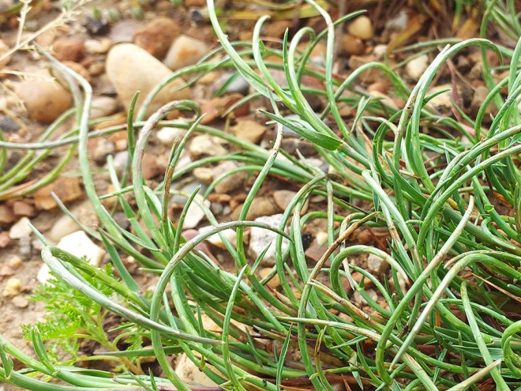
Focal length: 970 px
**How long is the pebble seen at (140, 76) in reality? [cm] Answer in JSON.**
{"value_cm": 4.0}

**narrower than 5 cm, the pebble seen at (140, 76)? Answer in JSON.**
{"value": true}

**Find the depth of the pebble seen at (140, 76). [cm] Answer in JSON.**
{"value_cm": 43.2}

